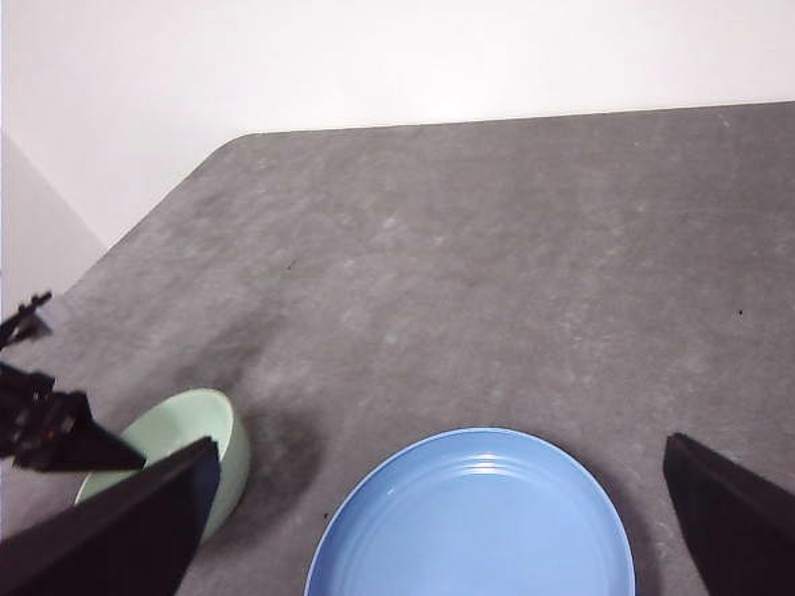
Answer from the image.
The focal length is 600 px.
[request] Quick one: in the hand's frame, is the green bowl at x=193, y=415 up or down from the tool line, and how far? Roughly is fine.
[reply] 19 cm down
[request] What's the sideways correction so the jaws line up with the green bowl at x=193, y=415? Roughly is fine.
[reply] 21 cm to the left
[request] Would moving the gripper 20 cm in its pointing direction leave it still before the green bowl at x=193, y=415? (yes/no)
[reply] yes
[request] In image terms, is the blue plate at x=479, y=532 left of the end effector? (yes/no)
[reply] no
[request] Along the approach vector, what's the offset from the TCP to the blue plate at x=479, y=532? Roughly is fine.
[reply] 21 cm
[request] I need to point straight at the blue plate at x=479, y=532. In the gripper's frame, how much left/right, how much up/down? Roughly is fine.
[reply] 2 cm to the right and 20 cm down
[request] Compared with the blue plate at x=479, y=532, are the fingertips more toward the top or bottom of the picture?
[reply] top
